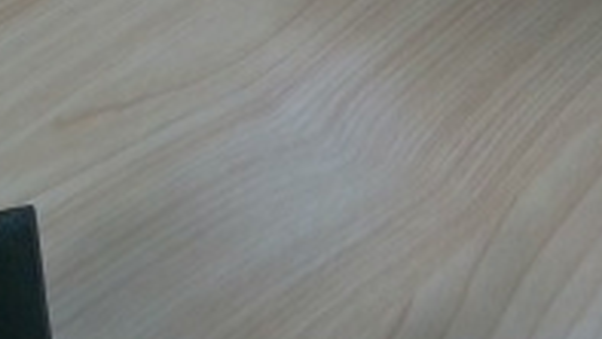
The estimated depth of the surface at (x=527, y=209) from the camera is 17 cm.
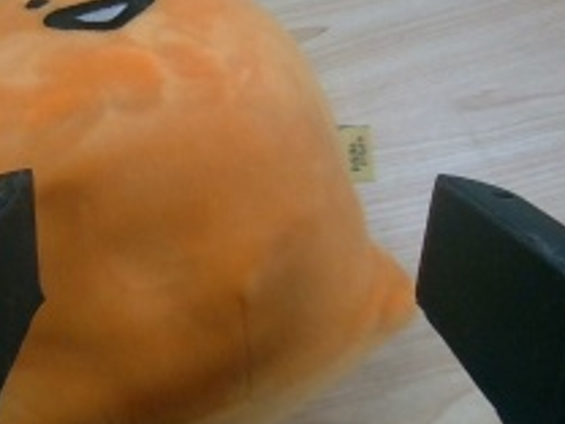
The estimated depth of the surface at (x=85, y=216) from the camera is 11 cm.
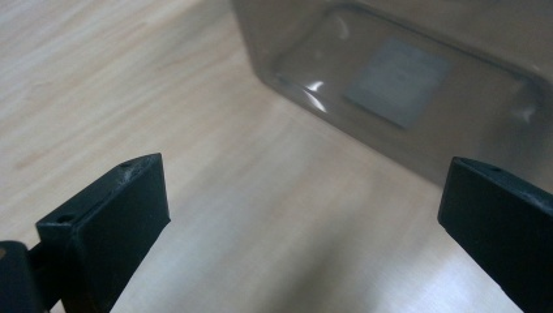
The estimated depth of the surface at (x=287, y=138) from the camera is 19 cm.
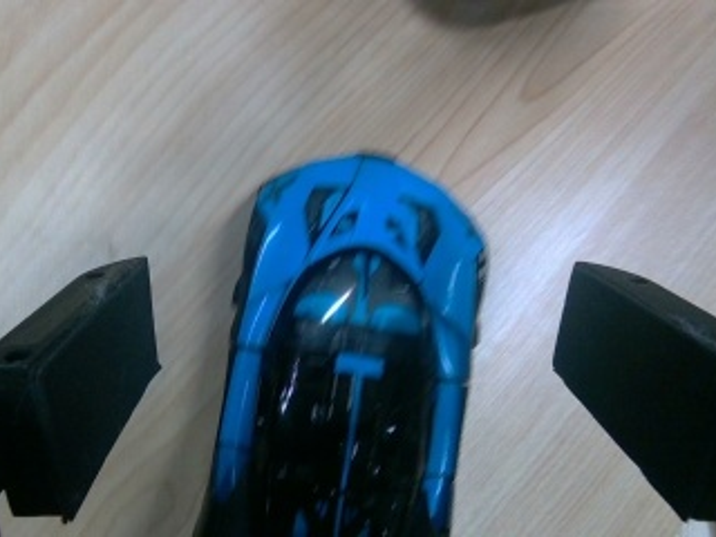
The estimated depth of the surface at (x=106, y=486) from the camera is 14 cm.
